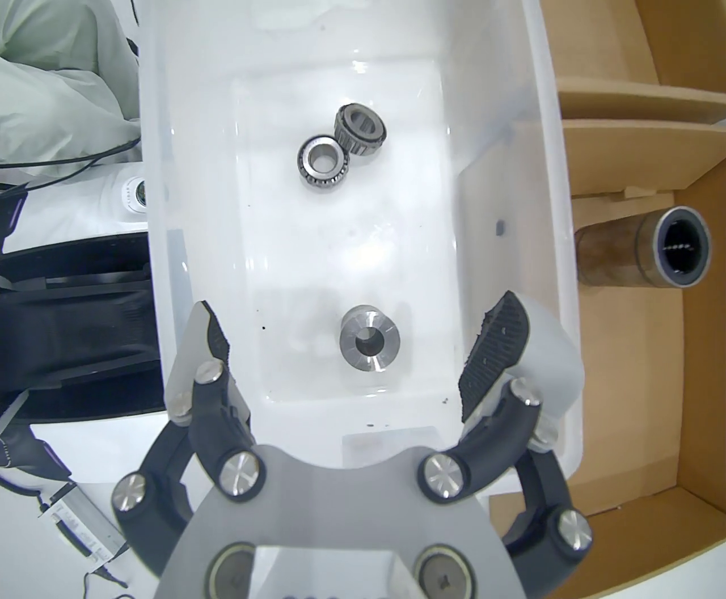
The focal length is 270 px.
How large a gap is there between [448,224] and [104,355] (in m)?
0.627

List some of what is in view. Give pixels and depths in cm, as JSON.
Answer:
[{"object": "bushing", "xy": [370, 346], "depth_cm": 19.2}, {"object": "sleeve", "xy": [641, 256], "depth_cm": 15.2}]

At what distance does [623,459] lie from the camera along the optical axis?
0.219 metres

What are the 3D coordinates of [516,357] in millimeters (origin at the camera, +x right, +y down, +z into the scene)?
(49, 20, 79)

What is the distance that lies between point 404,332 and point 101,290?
22.74 inches

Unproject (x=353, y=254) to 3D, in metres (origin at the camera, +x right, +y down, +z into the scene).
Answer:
(0.000, -0.028, 0.214)

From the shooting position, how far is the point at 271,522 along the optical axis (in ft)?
0.168

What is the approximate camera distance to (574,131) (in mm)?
145

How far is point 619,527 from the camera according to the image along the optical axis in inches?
8.02

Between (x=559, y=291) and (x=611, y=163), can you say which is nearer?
(x=559, y=291)

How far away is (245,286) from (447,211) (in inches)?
6.74

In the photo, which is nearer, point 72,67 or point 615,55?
point 615,55

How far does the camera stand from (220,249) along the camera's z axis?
0.688 ft

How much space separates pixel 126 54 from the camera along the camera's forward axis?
46.7 centimetres

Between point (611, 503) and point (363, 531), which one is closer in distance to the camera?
point (363, 531)

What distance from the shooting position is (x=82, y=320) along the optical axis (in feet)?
1.532

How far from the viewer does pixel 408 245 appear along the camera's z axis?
214 mm
